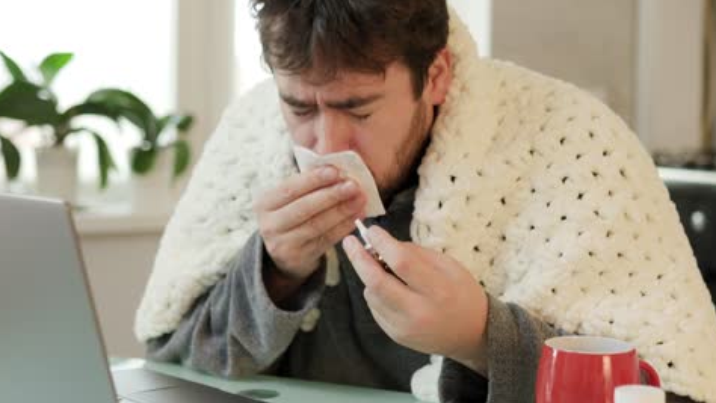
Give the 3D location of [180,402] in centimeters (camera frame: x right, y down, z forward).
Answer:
(-19, 22, 133)

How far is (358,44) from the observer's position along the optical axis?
1440 mm

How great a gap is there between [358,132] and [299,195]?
0.45 ft

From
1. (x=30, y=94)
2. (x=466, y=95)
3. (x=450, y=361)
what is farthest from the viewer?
(x=30, y=94)

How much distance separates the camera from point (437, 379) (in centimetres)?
136

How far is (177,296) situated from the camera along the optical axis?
164 centimetres

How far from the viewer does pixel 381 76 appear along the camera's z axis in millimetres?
1472

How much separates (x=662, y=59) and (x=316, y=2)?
2635 mm

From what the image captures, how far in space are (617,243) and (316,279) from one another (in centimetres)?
37

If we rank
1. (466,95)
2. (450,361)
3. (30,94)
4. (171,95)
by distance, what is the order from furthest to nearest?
(171,95), (30,94), (466,95), (450,361)

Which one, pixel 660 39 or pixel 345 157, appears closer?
pixel 345 157

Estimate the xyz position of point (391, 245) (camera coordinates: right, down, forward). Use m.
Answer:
(0.03, 0.04, 1.20)

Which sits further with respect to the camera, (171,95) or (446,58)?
(171,95)

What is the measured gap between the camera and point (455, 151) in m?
1.55

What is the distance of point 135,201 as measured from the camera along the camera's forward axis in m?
3.26

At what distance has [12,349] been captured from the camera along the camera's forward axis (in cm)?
110

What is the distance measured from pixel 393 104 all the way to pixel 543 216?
0.23 meters

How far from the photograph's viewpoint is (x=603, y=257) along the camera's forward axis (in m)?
1.43

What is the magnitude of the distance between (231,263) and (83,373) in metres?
0.60

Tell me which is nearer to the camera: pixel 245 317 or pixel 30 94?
pixel 245 317

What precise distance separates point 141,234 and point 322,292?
5.77 ft

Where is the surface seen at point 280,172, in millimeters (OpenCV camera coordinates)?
(-106, -39, 1674)

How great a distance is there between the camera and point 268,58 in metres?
1.49
